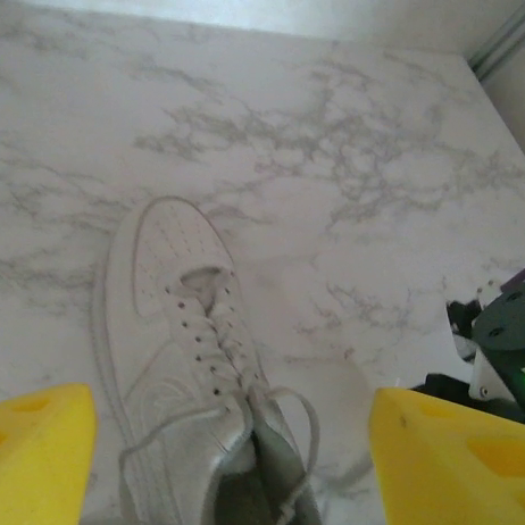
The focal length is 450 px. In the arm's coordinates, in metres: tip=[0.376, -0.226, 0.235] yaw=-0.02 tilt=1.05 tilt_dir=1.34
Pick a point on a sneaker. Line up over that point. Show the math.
Sneaker: pixel (214, 472)
Going straight down, the gripper lands at: (108, 473)
Offset right in the image: about 0.039 m
Offset up in the image: about -0.002 m
Image right, in the arm's axes = (cos(yaw), sin(yaw)) = (cos(-0.02), sin(-0.02)) = (1.000, -0.020)
Image up, in the arm's axes = (-sin(yaw), cos(yaw)) = (0.020, 1.000)
Move = offset right * image right + offset up * image up = 0.039 * (1.000, -0.020) + (-0.002) * (0.020, 1.000) = (0.039, -0.003) m
Goal = tip + move = (0.376, -0.226) + (0.039, -0.003) = (0.415, -0.229) m
Distance to move = sqrt(0.039^2 + (-0.003)^2) = 0.039 m
Lined up already (within 0.02 m)? 0.039 >= 0.02, so no
